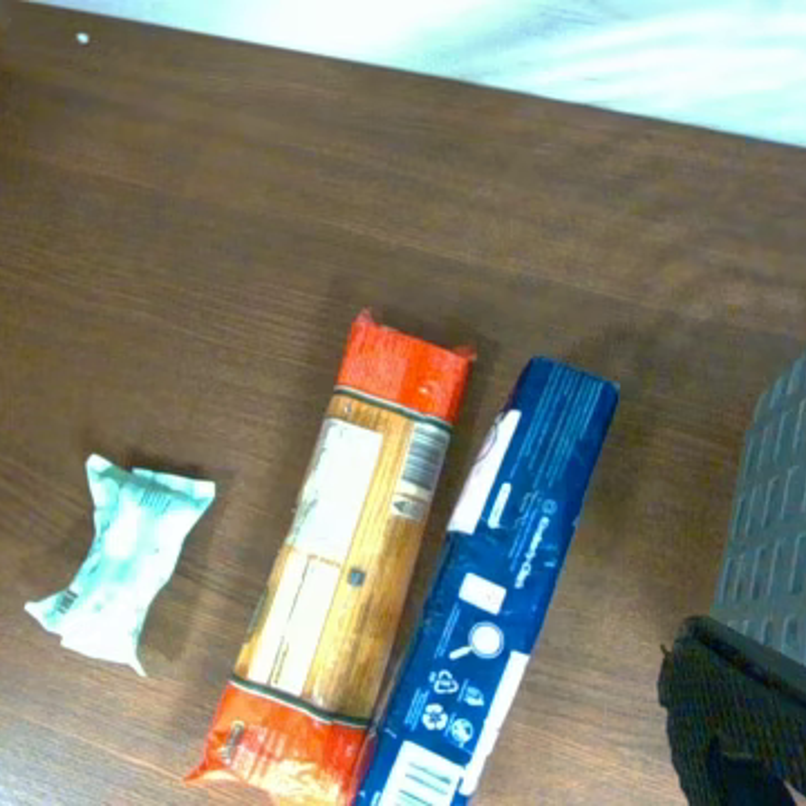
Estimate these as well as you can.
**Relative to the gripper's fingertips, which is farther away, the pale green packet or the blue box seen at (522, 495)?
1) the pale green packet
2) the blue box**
1)

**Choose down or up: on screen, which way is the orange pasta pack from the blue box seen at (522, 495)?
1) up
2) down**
2)

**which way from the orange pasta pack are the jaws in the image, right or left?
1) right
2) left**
1)

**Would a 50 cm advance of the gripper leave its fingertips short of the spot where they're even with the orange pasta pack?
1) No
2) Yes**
1)

